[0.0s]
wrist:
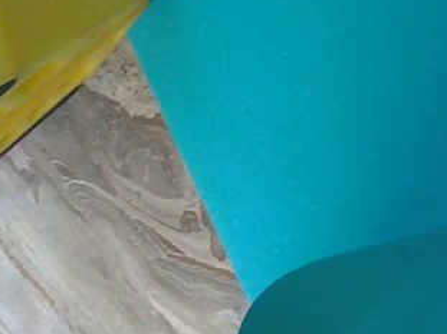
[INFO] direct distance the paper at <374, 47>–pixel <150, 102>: 7 centimeters
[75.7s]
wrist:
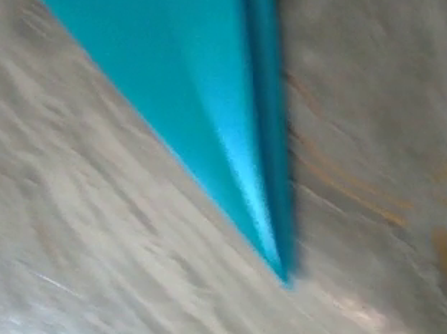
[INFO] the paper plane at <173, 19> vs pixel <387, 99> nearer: pixel <387, 99>
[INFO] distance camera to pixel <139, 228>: 15 centimeters
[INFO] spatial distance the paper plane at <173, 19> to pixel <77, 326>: 10 centimeters
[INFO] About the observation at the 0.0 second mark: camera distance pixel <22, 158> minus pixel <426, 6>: 14 centimeters
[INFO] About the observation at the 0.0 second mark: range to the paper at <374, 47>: 9 centimeters
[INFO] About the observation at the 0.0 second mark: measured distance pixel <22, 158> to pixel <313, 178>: 15 centimeters
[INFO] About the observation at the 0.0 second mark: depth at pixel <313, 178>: 11 centimeters
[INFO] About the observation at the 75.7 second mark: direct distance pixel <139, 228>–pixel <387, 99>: 8 centimeters
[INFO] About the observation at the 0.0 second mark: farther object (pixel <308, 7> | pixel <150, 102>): pixel <150, 102>
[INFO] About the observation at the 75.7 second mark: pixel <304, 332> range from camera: 12 centimeters
